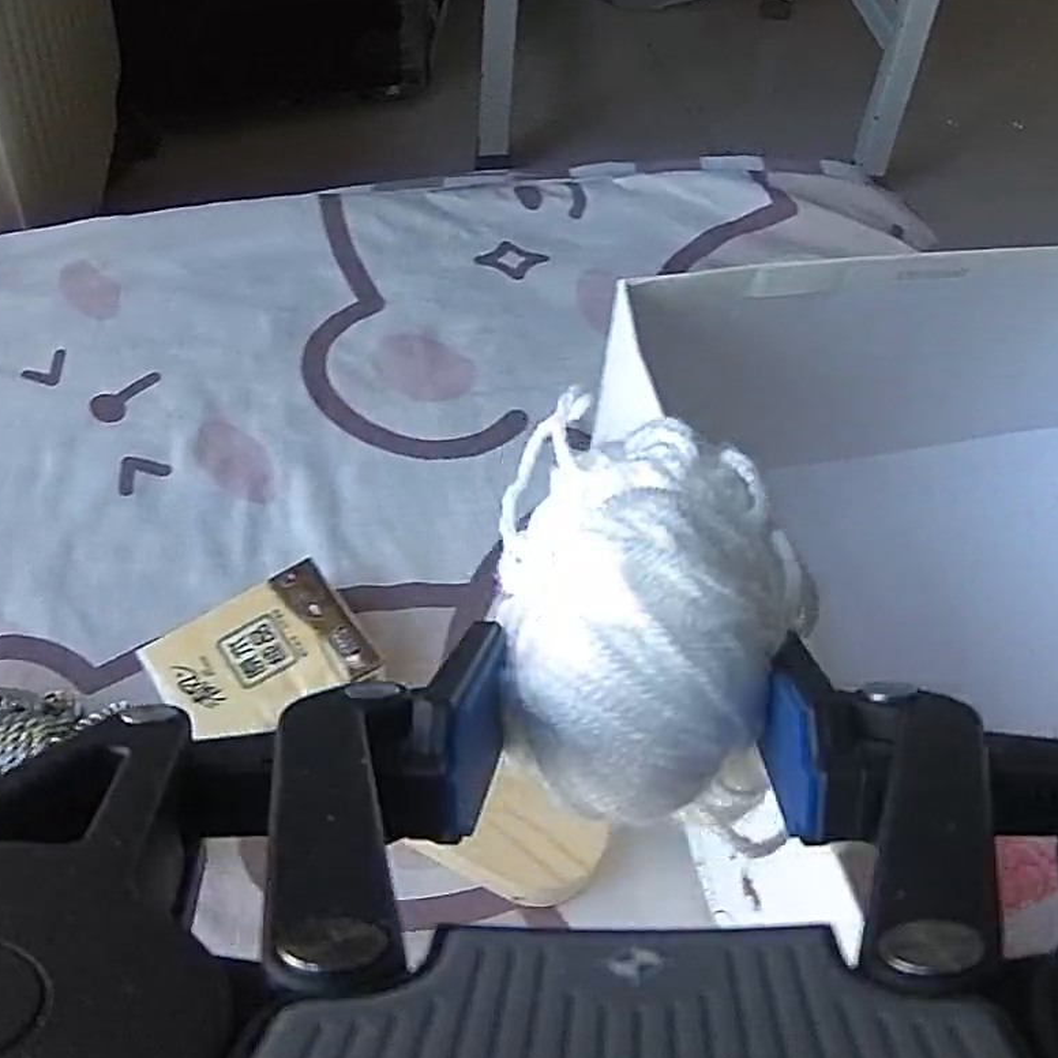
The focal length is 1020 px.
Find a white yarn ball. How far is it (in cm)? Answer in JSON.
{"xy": [636, 618], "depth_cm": 12.1}
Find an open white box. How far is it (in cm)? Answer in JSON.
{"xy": [976, 372], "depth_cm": 42.7}
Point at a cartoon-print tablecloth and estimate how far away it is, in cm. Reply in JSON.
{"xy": [90, 400], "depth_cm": 41.5}
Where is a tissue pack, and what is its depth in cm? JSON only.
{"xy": [267, 652], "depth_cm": 32.2}
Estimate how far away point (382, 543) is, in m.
0.388
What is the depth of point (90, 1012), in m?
0.049
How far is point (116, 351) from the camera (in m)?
0.434
